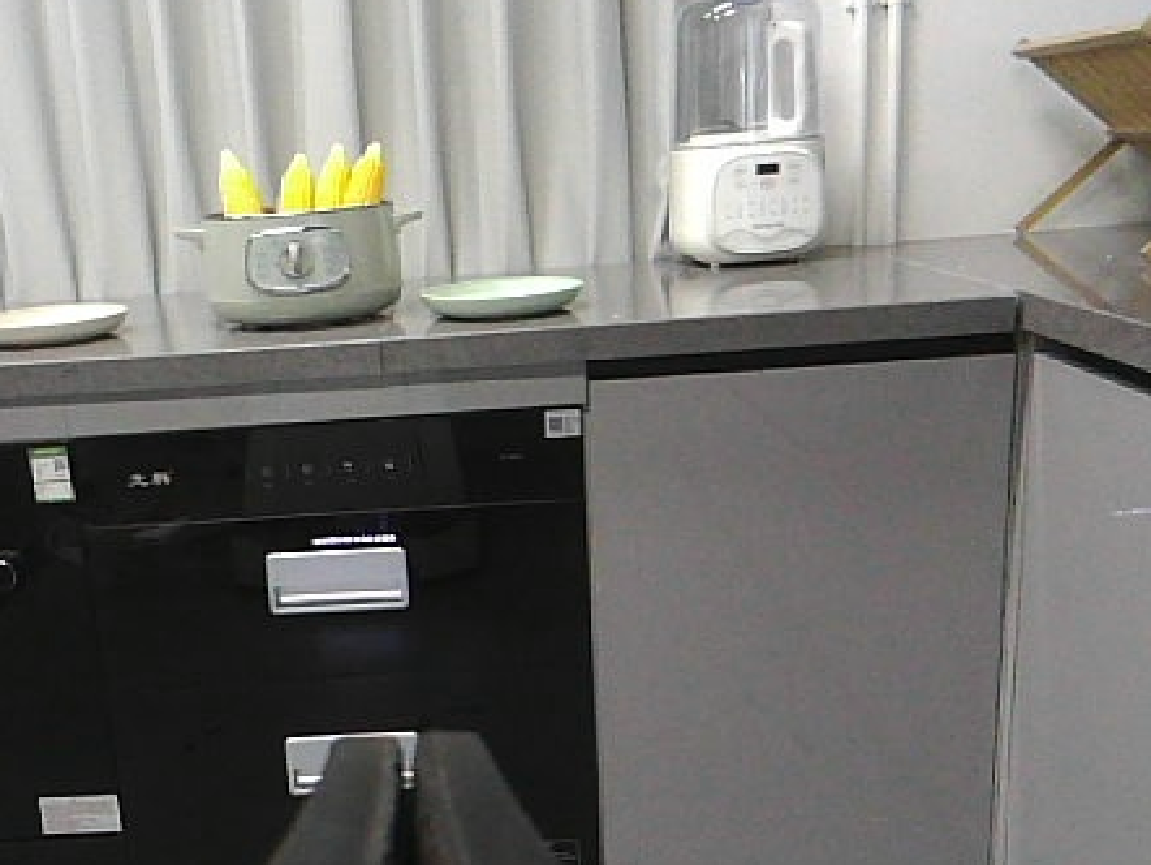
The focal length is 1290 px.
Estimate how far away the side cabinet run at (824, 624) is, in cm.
145.8
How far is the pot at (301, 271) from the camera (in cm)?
146.3
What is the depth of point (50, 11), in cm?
196.0
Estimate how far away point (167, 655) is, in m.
1.544
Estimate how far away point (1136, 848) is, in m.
1.217
